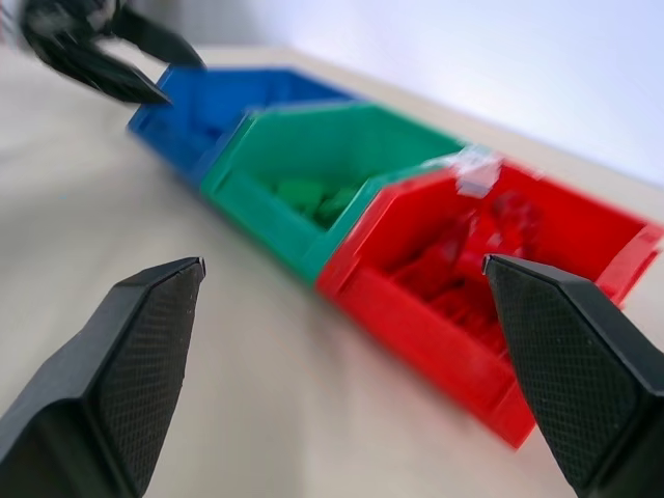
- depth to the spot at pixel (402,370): 21 cm
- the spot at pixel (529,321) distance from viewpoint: 8 cm
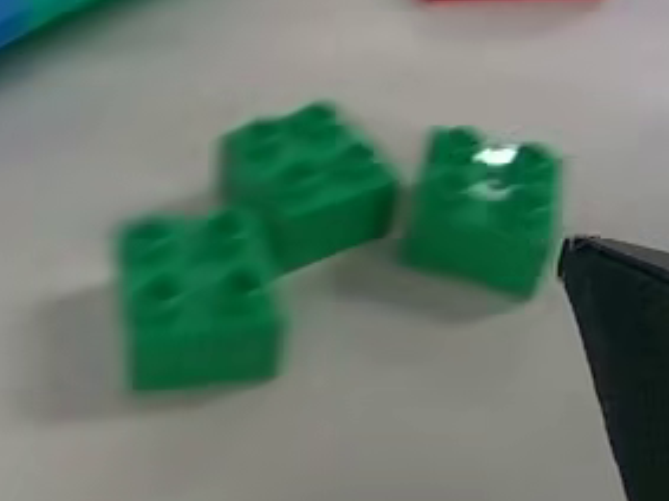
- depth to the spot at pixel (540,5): 30 cm
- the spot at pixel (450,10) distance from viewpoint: 29 cm
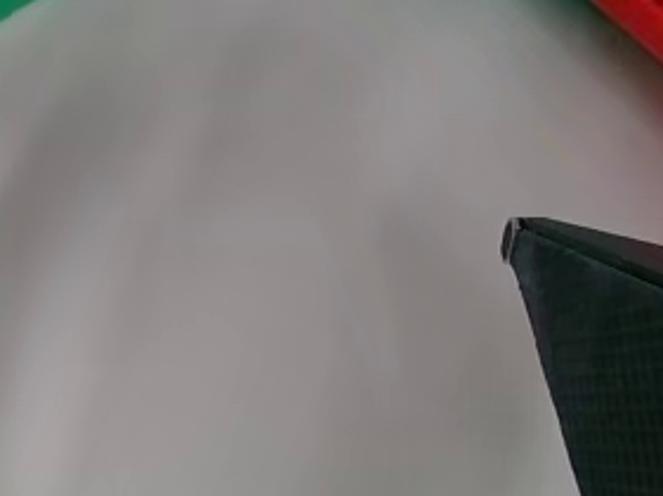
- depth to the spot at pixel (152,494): 15 cm
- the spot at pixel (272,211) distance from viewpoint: 19 cm
